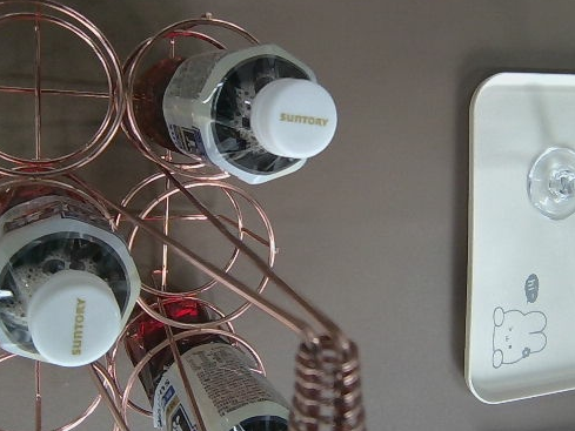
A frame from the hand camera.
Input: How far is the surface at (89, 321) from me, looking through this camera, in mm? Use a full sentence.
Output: The surface at (89, 321) appears at a camera distance of 196 mm.
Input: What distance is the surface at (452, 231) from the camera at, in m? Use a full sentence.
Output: Seen from the camera, the surface at (452, 231) lies at a depth of 0.503 m.
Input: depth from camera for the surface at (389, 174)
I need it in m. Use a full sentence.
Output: The depth of the surface at (389, 174) is 0.476 m.
